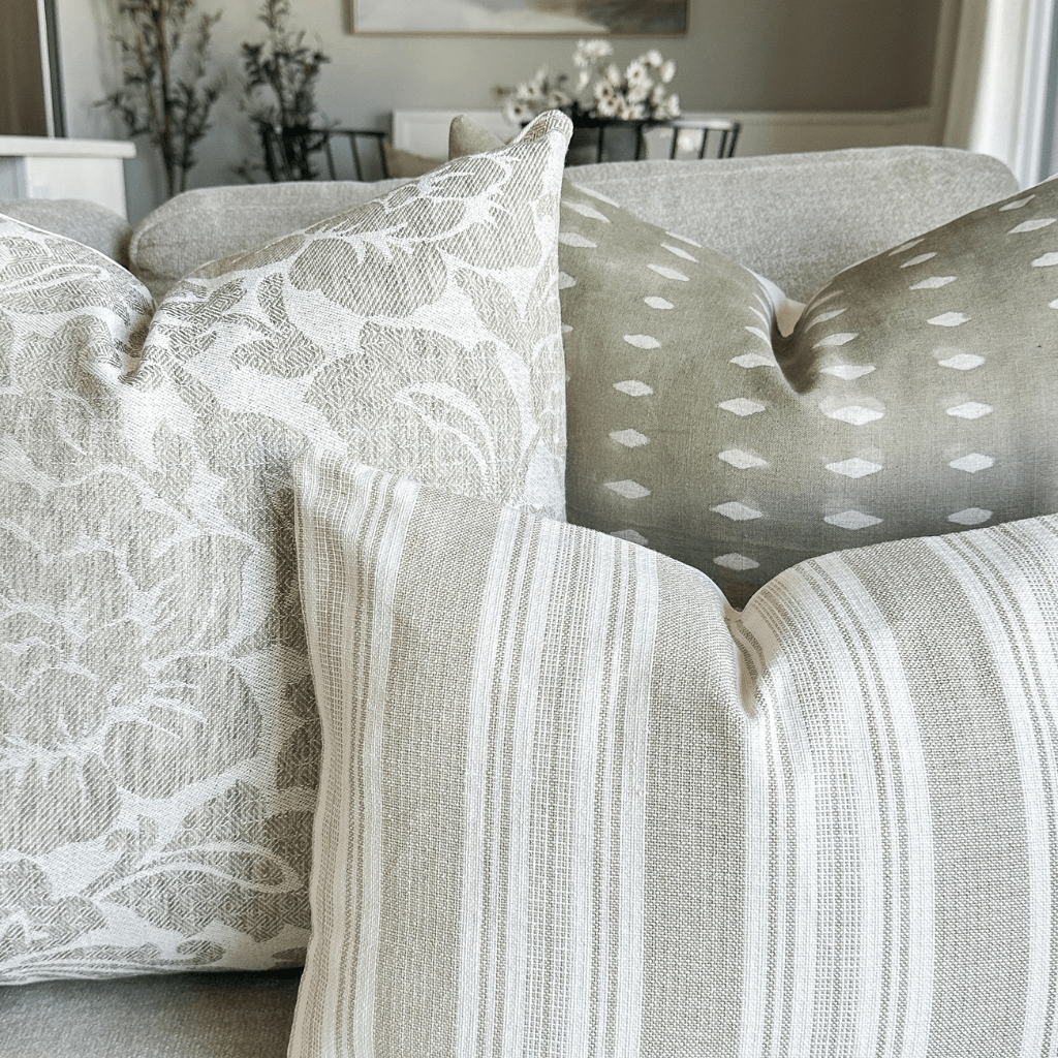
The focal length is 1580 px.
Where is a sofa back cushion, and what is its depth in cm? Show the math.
Location: (676, 196)
Edge pixels: (136, 228), (1013, 190)
Apparent size = √((1013 − 136)² + (228 − 190)²) = 878 px
Real size ≈ 73.0 cm
Distance from the camera = focal length × real size / apparent size = 1580 × 73.0 / 878 = 131.4 cm
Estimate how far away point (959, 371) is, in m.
1.14
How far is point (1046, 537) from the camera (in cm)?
103.9
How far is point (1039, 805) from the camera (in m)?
0.99
